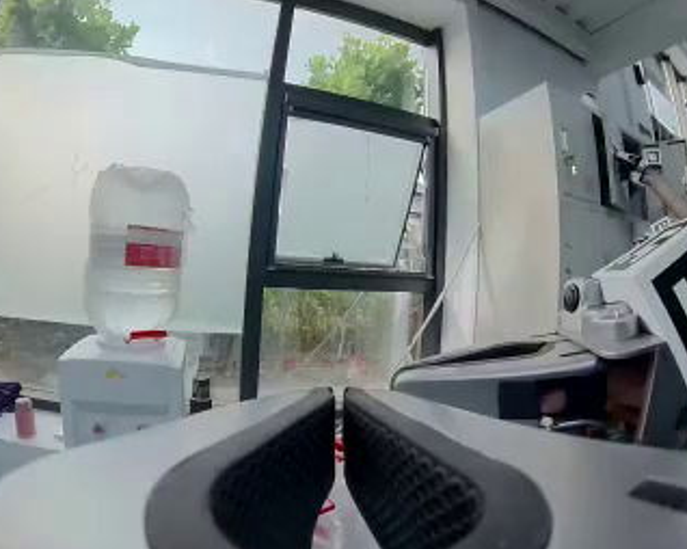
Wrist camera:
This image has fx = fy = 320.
camera depth of the dispenser at [124, 392]: 0.7 m
3D dist the dispenser at [124, 392] to the surface at [91, 150]: 1.1 m
the surface at [210, 336] distance from lens: 1.4 m
camera range to the surface at [597, 24]: 1.6 m
the surface at [91, 150] distance to camera: 1.2 m
